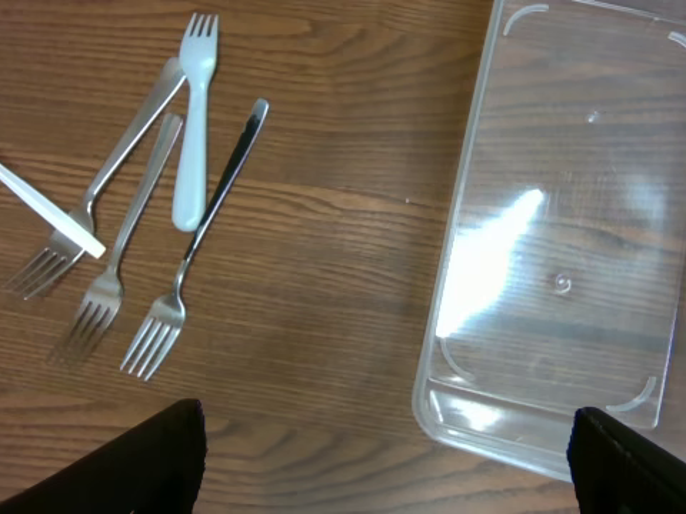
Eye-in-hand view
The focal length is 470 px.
What is the depth value of pixel 252,166?
about 32.9 centimetres
Give me the depth of pixel 390,346.
about 30.6 centimetres
Say the depth of pixel 522,177.
about 31.0 centimetres
What's the spatial distance between pixel 217,22 and pixel 522,177?
about 24.4 centimetres
